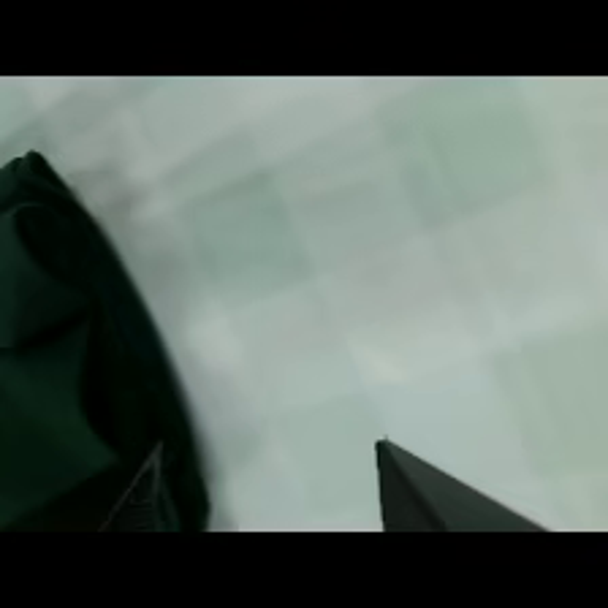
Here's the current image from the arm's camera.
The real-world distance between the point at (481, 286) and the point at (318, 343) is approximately 6 cm.
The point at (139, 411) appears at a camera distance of 26 cm.
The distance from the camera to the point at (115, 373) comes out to 25 cm.
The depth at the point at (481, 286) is 20 cm.
